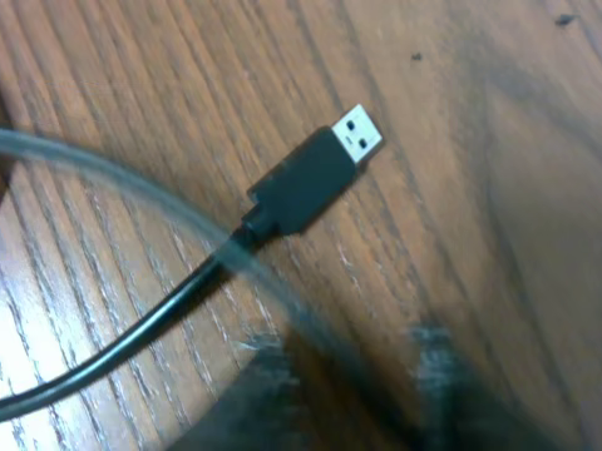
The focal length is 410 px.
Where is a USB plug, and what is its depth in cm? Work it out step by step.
Position in the image: (294, 193)
Opposite edges: (291, 153), (333, 200)
Apparent size = sqrt((333 - 291)^2 + (200 - 153)^2) = 63 px
Real size: about 1.7 cm
Depth = focal length * real size / apparent size = 410 * 1.7 / 63 = 11.1 cm
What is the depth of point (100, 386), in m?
0.093
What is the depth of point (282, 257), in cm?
10.7
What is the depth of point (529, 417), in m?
0.108
